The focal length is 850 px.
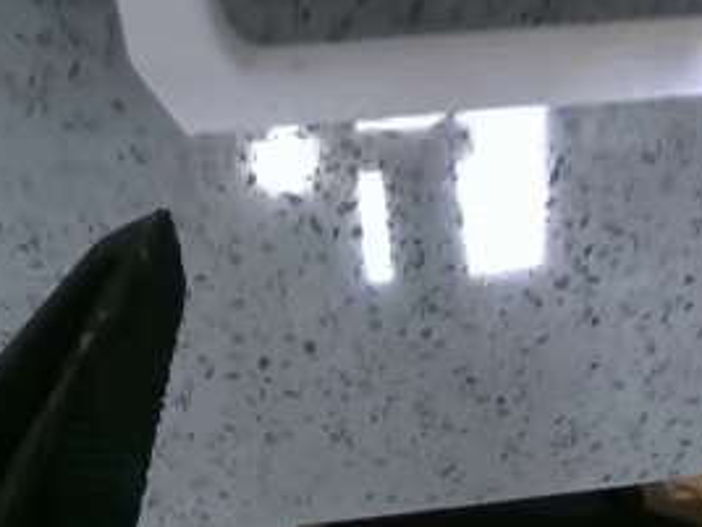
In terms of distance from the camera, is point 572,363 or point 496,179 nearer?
point 496,179

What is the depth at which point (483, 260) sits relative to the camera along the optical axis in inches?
8.08

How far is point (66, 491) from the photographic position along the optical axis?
8.4 centimetres

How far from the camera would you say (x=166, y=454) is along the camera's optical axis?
227mm

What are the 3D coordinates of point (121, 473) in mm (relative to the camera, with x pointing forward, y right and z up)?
(97, -25, -24)

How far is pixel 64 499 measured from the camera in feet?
0.273

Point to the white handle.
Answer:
[498,53]

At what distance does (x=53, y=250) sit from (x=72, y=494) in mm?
125

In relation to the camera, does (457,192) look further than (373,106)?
Yes

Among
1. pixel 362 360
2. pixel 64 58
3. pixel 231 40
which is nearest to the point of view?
pixel 231 40

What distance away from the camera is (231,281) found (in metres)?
0.206

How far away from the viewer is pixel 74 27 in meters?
0.180

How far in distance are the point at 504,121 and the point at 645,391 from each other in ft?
0.287

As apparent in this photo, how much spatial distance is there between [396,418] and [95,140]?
0.334 feet

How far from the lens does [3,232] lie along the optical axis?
0.199m

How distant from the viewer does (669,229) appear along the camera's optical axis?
0.203 metres

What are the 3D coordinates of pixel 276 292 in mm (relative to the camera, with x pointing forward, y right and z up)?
(207, -17, -7)

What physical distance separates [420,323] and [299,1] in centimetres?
8.3
